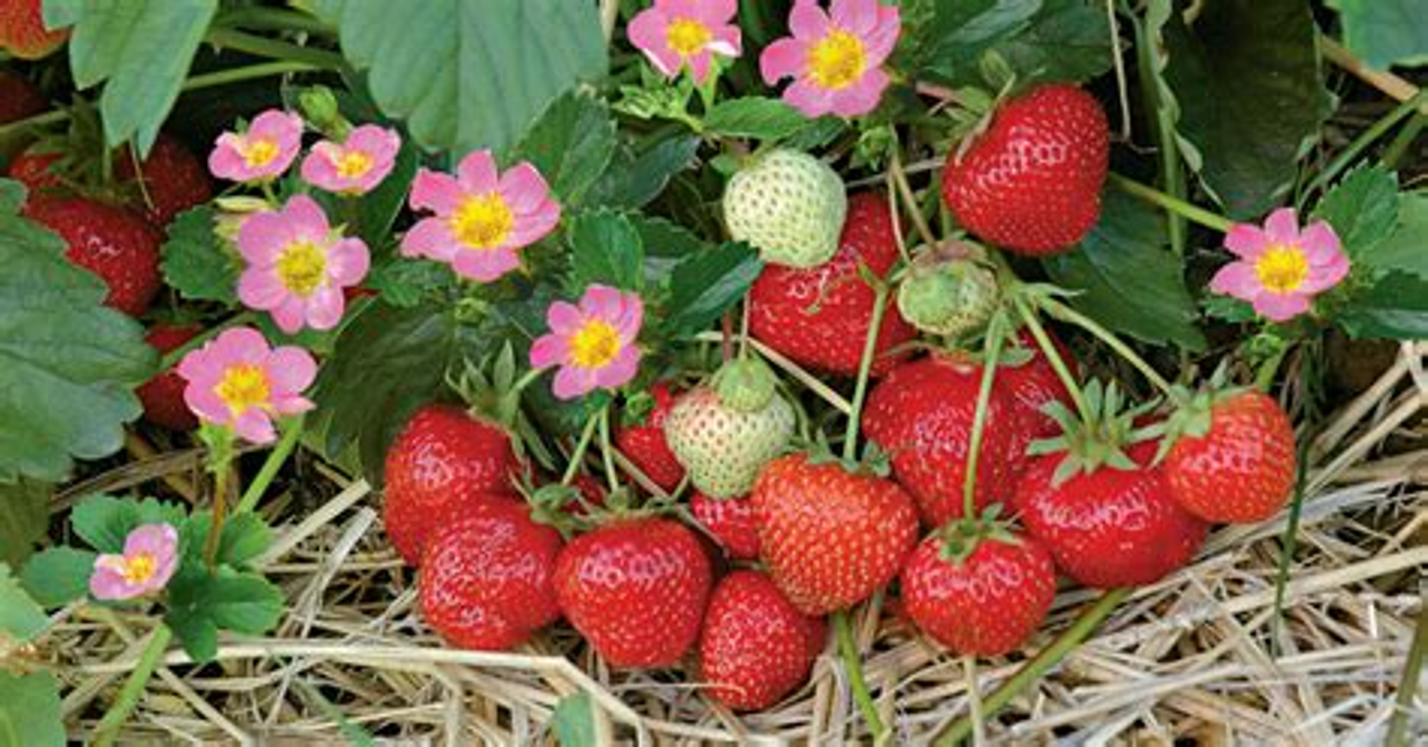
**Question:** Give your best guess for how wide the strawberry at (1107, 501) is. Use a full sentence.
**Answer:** The breadth of the strawberry at (1107, 501) is about 3.6 centimetres.

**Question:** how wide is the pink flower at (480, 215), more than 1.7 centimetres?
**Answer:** Yes.

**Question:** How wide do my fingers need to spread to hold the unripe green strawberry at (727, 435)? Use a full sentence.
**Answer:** From the image, the width of the unripe green strawberry at (727, 435) is estimated at 2.3 centimetres.

